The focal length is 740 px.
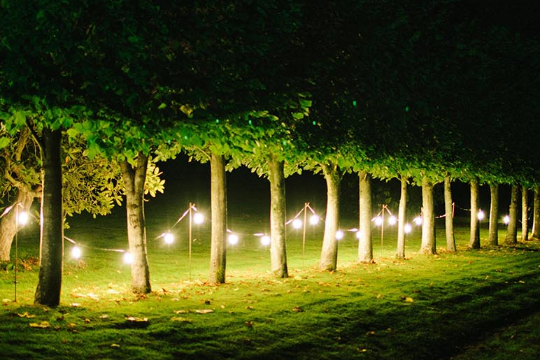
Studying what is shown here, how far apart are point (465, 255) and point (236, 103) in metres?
18.1

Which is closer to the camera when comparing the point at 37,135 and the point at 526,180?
the point at 37,135

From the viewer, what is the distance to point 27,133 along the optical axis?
65.0 ft

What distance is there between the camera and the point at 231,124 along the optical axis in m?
15.3

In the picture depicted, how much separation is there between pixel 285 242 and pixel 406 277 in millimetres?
3810

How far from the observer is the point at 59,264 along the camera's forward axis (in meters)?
14.4

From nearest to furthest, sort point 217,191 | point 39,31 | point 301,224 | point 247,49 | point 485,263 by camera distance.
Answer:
point 39,31 → point 247,49 → point 217,191 → point 485,263 → point 301,224

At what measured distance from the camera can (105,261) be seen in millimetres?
24606

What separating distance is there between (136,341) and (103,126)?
12.5ft

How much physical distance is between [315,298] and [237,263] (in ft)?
30.6

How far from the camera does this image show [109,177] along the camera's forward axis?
22345 millimetres

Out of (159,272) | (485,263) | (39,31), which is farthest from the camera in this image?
(485,263)

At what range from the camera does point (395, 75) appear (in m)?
22.6

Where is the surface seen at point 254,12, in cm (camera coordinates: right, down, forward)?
(-32, -357, 1574)

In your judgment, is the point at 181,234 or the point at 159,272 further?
the point at 181,234

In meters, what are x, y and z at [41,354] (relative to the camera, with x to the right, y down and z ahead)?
(-3.26, 2.49, 10.39)

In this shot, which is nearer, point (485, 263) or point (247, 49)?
point (247, 49)

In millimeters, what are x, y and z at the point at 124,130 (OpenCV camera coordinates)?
(-2600, -888, 13098)

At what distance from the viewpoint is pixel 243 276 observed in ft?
71.0

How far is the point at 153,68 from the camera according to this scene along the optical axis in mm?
13527

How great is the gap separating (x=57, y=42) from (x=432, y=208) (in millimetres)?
20991

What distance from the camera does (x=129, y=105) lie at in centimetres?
1258

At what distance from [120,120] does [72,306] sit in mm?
4152
